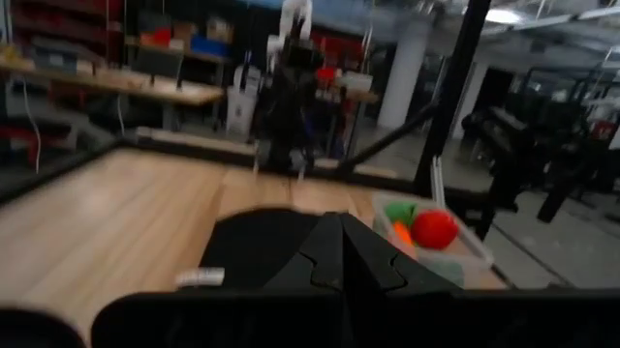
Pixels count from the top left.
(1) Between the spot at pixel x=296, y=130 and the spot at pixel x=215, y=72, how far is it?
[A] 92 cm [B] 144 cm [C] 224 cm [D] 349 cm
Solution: D
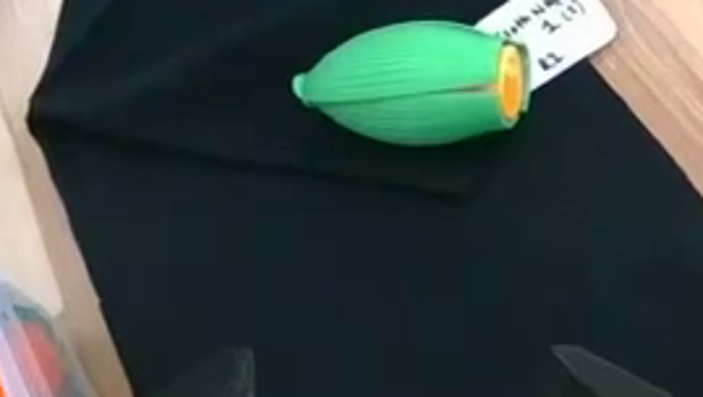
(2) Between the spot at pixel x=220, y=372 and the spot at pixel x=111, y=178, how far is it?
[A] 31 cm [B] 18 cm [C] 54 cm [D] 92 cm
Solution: A
